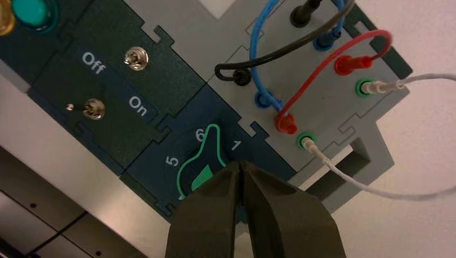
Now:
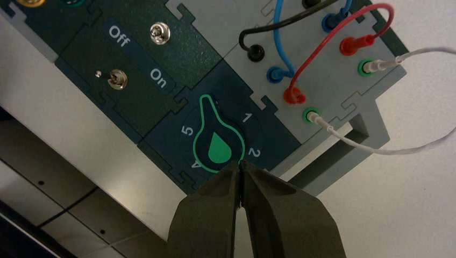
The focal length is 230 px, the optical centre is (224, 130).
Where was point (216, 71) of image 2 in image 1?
[200, 97]
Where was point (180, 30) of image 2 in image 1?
[158, 54]
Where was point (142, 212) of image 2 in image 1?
[135, 238]
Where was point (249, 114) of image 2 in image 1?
[238, 142]
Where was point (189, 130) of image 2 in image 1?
[173, 161]
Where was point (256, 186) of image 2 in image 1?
on the gripper
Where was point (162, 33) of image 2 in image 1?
[138, 59]
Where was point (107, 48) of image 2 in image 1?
[81, 76]
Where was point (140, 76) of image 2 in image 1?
[118, 104]
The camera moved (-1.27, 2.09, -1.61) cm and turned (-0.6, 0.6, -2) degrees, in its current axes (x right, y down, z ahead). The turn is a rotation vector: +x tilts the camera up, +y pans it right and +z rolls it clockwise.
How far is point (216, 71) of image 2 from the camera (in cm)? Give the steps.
Match in image 1: (200, 97)
Lens distortion: small
Corrected for the turn = (200, 97) rotated by (0.6, -0.6, 2) degrees = (199, 94)
Disparity in y = 94 - 71 = 23 px
Pixels from centre = 94 - 130 = -36 px
Depth = (focal length · move down - pixels from centre · move ahead) / disparity = (230 · 2.09 - (-36) · (-1.61)) / 23 = (480.7 - 57.96) / 23 = 422.74 / 23 = 18.4 cm
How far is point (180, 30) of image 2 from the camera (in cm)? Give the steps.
Match in image 1: (158, 54)
Lens distortion: small
Corrected for the turn = (158, 54) rotated by (0.6, -0.6, 2) degrees = (158, 49)
Disparity in x = 158 - 180 = -22 px
Pixels from centre = 158 - 224 = -66 px
Depth = (focal length · move right - pixels from centre · move ahead) / disparity = (230 · (-1.27) - (-66) · (-1.61)) / (-22) = (-292.1 - 106.26) / (-22) = -398.36 / (-22) = 18.1 cm
